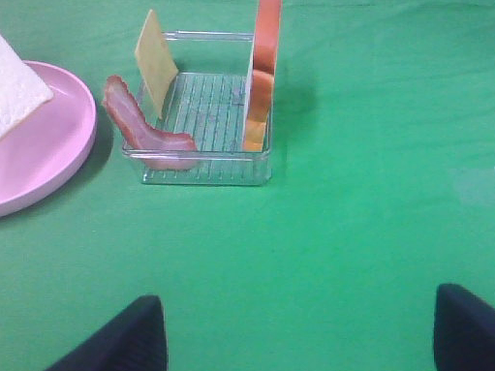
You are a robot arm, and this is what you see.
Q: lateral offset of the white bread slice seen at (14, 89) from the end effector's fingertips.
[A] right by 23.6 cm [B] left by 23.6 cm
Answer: B
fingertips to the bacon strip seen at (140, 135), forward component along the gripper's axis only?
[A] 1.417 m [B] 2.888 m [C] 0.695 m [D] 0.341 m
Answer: D
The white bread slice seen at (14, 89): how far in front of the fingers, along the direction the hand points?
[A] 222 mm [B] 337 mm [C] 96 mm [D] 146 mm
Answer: B
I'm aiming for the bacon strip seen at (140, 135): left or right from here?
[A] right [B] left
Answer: B
